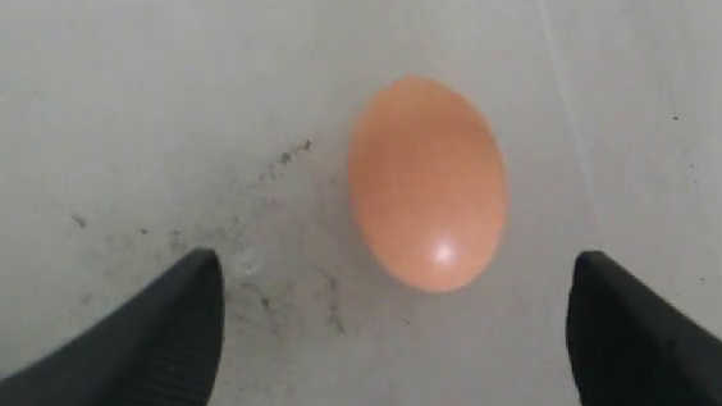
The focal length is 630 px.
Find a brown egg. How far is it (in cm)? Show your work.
Position in the image: (428, 185)
Opposite edges: (350, 193), (503, 174)
Size in pixels = √((503 − 350)² + (193 − 174)²) = 154 px
True size ≈ 4.0 cm
Depth = focal length × true size / size in pixels = 630 × 4.0 / 154 = 16.4 cm
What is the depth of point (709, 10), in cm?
23.5
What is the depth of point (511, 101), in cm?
21.5
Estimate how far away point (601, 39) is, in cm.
22.5
